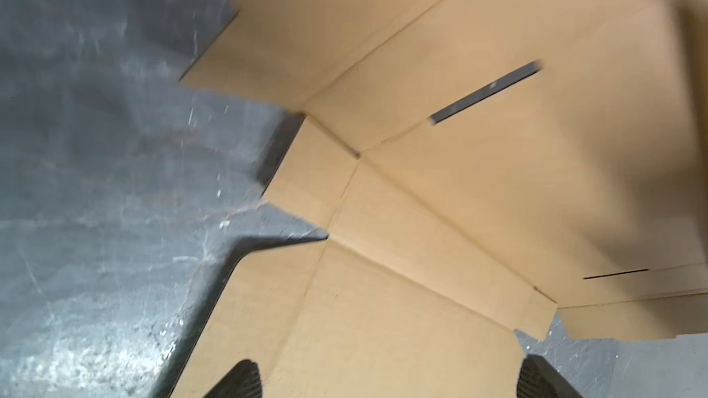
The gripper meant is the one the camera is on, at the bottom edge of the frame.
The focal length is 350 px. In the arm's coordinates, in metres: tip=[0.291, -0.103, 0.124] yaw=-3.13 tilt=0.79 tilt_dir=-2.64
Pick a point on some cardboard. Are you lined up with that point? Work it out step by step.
Cardboard: at (564, 198)
Where the gripper would land, going straight down: (248, 269)
Offset right in the image ~ 0.181 m
Offset up in the image ~ 0.025 m
Image right, in the arm's axes = (cos(yaw), sin(yaw)) = (cos(-3.13), sin(-3.13)) = (-1.000, -0.012)
Image up, in the arm's axes = (-sin(yaw), cos(yaw)) = (0.012, -1.000)
Move = offset right * image right + offset up * image up = 0.181 * (-1.000, -0.012) + 0.025 * (0.012, -1.000) = (-0.181, -0.027) m
New position = tip + move = (0.291, -0.103) + (-0.181, -0.027) = (0.110, -0.130) m
Distance to move = sqrt((-0.181)**2 + (-0.027)**2) = 0.183 m
Lined up (within 0.02 m)? 0.183 >= 0.02, so no
